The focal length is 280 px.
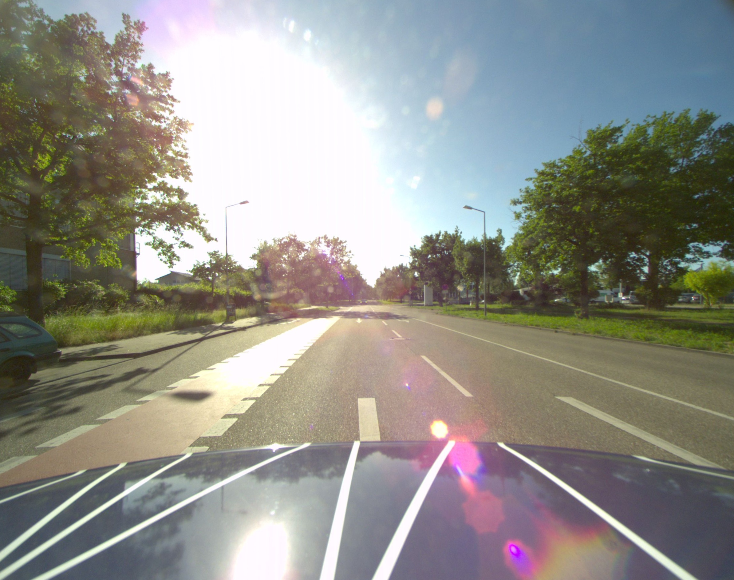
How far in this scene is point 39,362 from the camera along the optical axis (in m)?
5.67

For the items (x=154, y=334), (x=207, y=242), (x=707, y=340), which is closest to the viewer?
(x=707, y=340)

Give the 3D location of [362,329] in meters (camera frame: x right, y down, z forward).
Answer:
(-0.25, 2.12, 14.99)

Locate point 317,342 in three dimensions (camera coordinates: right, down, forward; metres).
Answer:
(-1.96, 2.05, 10.84)

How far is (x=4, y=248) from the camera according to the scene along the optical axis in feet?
50.3

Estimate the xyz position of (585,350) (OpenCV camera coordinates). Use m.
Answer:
(7.07, 1.98, 9.28)

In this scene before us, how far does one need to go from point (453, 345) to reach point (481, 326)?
327 inches

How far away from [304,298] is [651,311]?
59.0m

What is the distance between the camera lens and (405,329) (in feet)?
47.8

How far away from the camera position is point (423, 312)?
31748 millimetres

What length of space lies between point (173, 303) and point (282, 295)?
39.8 metres

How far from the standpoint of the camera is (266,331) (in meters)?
14.9

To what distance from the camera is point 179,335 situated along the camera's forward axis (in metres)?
12.9

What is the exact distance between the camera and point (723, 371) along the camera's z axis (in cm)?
681

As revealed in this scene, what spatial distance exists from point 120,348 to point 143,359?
7.84 ft

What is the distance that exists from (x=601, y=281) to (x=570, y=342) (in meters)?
10.4

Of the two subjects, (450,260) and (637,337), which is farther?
(450,260)

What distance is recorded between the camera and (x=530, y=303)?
34.9 meters

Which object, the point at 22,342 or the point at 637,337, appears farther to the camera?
the point at 637,337

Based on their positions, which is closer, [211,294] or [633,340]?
[633,340]

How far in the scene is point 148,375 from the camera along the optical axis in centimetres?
650

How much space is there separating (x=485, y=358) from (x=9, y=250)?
2552cm

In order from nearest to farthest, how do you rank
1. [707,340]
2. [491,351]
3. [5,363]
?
[5,363] < [491,351] < [707,340]
